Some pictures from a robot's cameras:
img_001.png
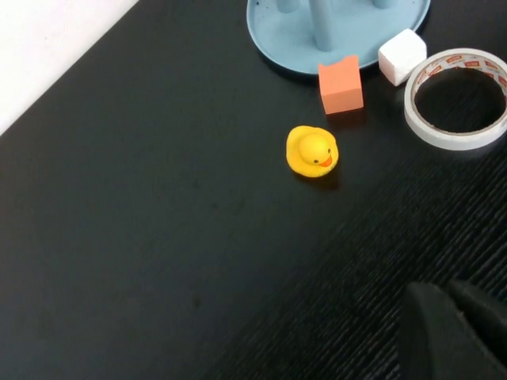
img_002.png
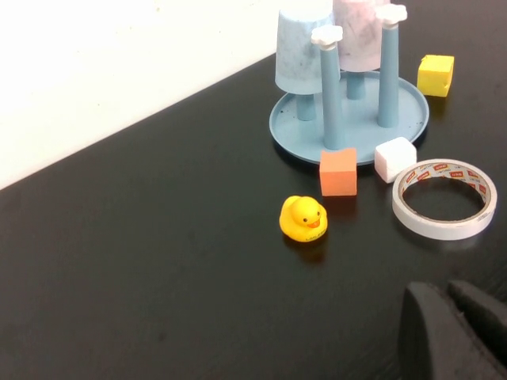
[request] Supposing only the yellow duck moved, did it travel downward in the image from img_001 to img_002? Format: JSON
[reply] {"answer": "yes"}
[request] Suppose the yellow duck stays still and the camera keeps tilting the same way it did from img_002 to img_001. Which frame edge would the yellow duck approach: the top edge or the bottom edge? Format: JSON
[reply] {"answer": "the top edge"}
